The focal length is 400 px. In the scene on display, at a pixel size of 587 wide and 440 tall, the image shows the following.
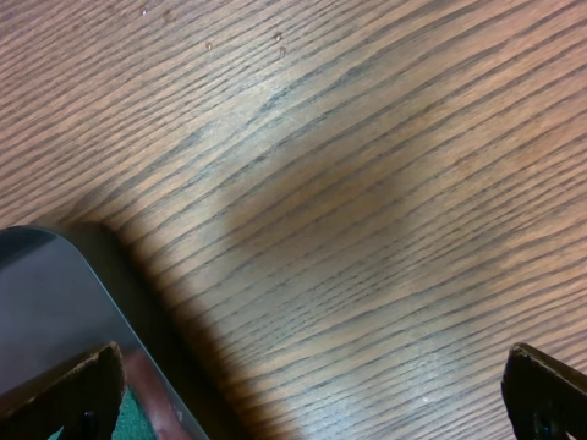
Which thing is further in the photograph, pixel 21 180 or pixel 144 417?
pixel 144 417

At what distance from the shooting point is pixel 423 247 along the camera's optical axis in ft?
0.655

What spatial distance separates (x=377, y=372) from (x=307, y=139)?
130 millimetres

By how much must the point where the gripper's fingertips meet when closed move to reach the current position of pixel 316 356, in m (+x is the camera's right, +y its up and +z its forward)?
(0.008, -0.039, 0.119)

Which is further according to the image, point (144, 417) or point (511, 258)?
point (144, 417)

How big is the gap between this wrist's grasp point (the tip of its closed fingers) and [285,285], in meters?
0.112

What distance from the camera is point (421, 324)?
20.8cm

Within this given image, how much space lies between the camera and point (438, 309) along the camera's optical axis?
0.206 metres

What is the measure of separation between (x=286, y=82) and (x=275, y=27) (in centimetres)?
2.5

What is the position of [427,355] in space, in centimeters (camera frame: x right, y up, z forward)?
(7.3, -7.3, 21.1)

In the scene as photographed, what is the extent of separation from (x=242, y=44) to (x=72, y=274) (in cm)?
14.2

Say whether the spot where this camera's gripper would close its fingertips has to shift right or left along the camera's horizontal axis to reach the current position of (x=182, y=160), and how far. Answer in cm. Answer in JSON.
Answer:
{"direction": "left", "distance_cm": 5.8}

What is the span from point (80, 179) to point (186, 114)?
62mm

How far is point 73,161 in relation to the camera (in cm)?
19.7

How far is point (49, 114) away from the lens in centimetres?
19.3

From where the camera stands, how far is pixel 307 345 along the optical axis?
0.213 metres

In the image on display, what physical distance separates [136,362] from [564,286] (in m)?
0.230

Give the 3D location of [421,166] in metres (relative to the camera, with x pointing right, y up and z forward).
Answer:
(0.063, 0.026, 0.192)

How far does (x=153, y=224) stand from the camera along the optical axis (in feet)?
0.665

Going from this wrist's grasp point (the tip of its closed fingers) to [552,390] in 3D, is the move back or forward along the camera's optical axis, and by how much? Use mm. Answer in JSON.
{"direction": "back", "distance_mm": 22}

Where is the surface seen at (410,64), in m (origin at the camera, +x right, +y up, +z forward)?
(0.055, 0.073, 0.182)

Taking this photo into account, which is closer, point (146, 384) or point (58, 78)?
point (58, 78)

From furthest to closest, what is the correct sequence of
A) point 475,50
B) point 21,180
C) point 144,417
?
point 144,417, point 21,180, point 475,50

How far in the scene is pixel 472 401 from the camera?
0.216 m

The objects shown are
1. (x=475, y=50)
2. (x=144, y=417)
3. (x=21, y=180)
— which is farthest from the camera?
(x=144, y=417)

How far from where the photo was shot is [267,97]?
0.617 ft

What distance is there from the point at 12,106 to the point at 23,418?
176mm
